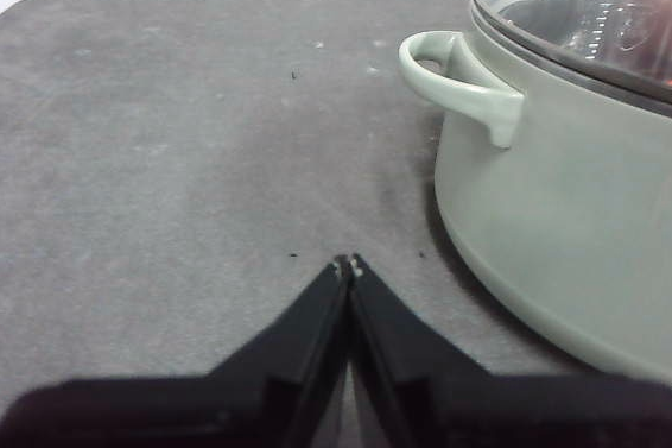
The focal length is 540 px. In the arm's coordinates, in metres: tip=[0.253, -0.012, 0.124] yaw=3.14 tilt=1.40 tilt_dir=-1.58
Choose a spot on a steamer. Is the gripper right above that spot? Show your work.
Steamer: pixel (588, 222)
Where the gripper would land: below the picture
Gap right in the picture ≈ 0.094 m
Gap up in the picture ≈ 0.066 m
Picture right, in the arm's axes = (cos(yaw), sin(yaw)) = (cos(3.14), sin(3.14)) = (-1.000, 0.002)
Picture up, in the arm's axes = (-sin(yaw), cos(yaw)) = (-0.002, -1.000)
Move = gap right × picture right + gap up × picture up = 0.094 × (-1.000, 0.002) + 0.066 × (-0.002, -1.000) = (-0.094, -0.066) m
New position = tip + move = (0.253, -0.012) + (-0.094, -0.066) = (0.159, -0.078) m
Distance to move = √((-0.094)² + (-0.066)²) = 0.115 m
Lined up (within 0.02 m)? 0.115 ≥ 0.02, so no
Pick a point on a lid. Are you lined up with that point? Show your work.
Lid: pixel (606, 10)
Where the gripper would land: below the picture
Gap right in the picture ≈ 0.159 m
Gap up in the picture ≈ 0.233 m
Picture right, in the arm's axes = (cos(yaw), sin(yaw)) = (cos(3.14), sin(3.14)) = (-1.000, 0.002)
Picture up, in the arm's axes = (-sin(yaw), cos(yaw)) = (-0.002, -1.000)
Move = gap right × picture right + gap up × picture up = 0.159 × (-1.000, 0.002) + 0.233 × (-0.002, -1.000) = (-0.159, -0.233) m
New position = tip + move = (0.253, -0.012) + (-0.159, -0.233) = (0.094, -0.245) m
Distance to move = √((-0.159)² + (-0.233)²) = 0.282 m
Lined up (within 0.02 m)? 0.282 ≥ 0.02, so no
